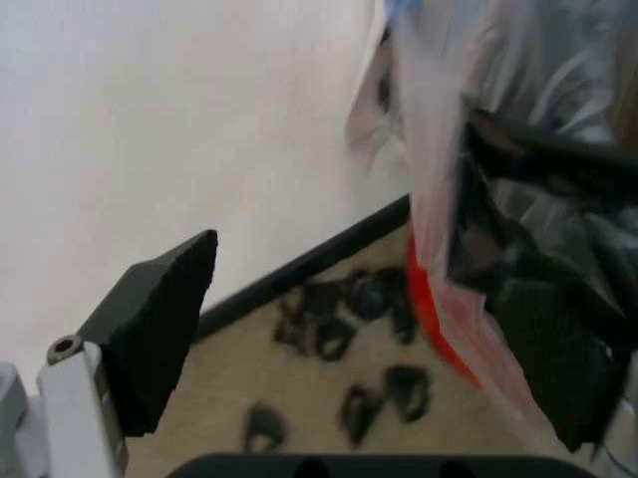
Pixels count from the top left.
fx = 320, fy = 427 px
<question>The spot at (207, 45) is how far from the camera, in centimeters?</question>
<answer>28.2</answer>
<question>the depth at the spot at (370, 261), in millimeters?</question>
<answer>553</answer>
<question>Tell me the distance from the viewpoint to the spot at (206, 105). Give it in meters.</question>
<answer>0.313</answer>
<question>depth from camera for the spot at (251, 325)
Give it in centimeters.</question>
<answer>54.3</answer>
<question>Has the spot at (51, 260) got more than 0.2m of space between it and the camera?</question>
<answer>yes</answer>
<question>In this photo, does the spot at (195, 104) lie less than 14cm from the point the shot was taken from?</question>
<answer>no</answer>
